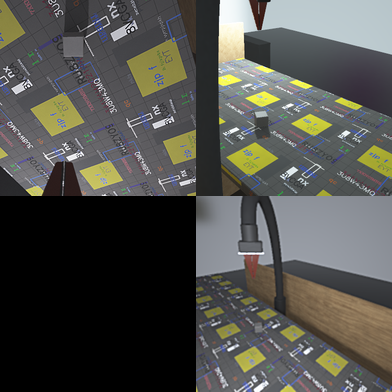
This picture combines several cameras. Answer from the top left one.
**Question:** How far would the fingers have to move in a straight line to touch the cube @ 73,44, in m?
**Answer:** Close to 0.253 meters.

